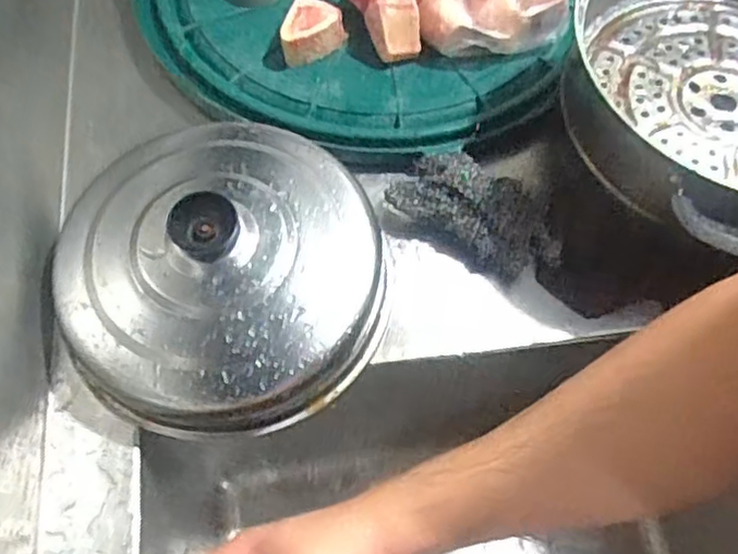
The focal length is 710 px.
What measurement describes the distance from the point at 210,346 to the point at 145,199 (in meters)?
0.116

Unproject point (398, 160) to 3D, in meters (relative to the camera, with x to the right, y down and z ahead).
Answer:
(0.023, -0.090, 0.548)

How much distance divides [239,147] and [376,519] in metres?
0.280

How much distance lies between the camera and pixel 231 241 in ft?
1.520

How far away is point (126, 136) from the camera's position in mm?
624

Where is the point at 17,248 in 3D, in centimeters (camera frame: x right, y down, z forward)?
(-25.1, -2.1, 51.0)

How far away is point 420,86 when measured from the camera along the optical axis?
59.3 centimetres

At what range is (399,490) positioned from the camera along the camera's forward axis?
371mm

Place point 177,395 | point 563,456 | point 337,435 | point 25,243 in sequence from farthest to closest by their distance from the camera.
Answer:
point 337,435 > point 25,243 > point 177,395 > point 563,456

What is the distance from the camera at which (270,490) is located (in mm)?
718

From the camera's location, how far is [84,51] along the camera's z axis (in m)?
0.643

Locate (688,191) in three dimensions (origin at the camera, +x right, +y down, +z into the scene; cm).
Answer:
(18.5, -5.0, 40.9)

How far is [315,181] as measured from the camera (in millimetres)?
505

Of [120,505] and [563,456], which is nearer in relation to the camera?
[563,456]

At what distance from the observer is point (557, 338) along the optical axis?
514 mm

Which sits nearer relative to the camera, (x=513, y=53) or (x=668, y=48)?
(x=668, y=48)

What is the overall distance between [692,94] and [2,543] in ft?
1.818

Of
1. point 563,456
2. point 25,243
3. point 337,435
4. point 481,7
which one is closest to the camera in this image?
point 563,456

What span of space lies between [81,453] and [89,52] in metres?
0.366

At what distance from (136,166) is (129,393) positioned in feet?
0.526

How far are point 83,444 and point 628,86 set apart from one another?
1.509 ft

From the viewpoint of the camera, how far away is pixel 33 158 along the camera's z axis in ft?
1.864

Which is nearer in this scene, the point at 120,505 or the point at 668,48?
the point at 120,505
